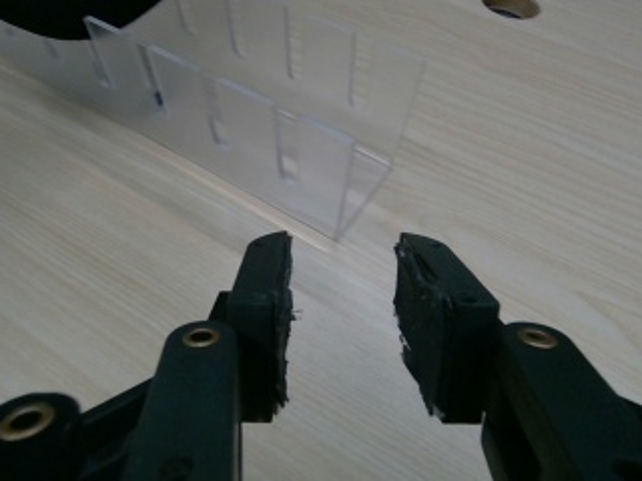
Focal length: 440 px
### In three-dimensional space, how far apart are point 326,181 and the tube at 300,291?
No tube in view, so I can't say.

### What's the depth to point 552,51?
34 centimeters.

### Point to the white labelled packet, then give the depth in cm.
This photo doesn't show any white labelled packet.

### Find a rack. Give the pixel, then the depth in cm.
283,129, 17 centimeters

